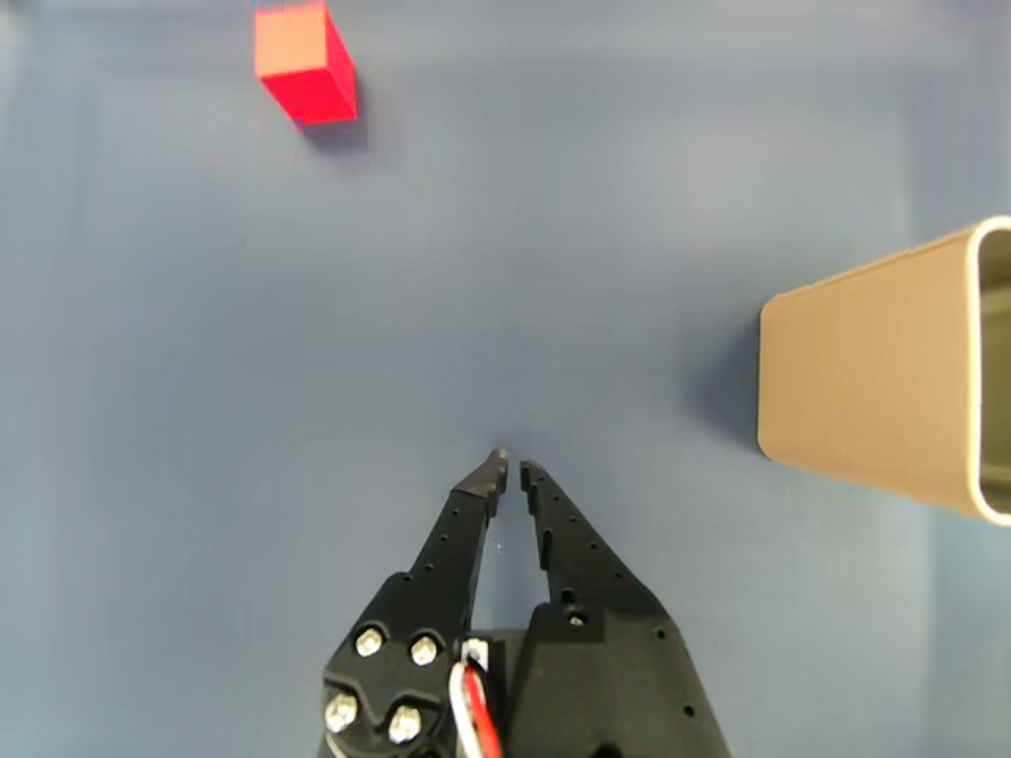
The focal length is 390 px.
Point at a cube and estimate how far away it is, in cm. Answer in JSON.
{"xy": [304, 65], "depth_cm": 14.3}
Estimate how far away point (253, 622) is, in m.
0.169
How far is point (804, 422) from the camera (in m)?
0.137
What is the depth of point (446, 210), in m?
0.169
